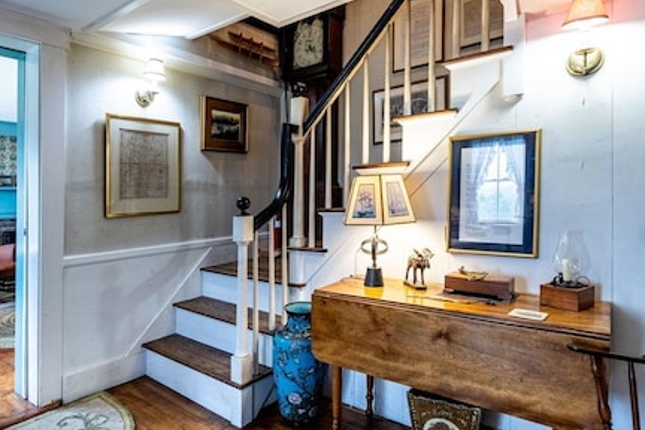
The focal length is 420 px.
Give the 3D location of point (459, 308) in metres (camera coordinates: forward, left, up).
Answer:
(1.74, -0.53, -0.37)

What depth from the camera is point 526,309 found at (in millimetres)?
1726

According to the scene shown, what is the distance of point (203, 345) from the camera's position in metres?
2.76

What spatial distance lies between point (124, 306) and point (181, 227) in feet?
2.25

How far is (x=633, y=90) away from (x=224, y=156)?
8.26ft

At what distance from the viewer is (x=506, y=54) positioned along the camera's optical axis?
78.8 inches

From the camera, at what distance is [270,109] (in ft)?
12.3

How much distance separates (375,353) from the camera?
1846 millimetres

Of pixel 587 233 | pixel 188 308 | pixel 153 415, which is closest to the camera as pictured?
pixel 587 233

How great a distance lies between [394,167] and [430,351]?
0.92 metres

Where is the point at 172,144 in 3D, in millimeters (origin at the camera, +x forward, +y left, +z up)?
(2929, 1076, 501)

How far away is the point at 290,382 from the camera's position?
2199 millimetres

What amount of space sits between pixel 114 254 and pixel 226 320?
2.75 ft

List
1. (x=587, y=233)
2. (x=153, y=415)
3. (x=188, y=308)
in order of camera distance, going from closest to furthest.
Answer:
(x=587, y=233), (x=153, y=415), (x=188, y=308)

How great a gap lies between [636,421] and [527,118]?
1.23 meters

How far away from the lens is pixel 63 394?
2321 mm

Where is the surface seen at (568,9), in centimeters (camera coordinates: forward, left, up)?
(194, -101, 86)

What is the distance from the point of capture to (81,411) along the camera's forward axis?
2.25 meters

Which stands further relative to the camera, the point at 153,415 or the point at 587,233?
the point at 153,415

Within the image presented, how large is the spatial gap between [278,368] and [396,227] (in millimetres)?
976

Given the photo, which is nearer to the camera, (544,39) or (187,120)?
(544,39)

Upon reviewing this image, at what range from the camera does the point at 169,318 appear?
115 inches

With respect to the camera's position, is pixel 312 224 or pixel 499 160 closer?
pixel 499 160
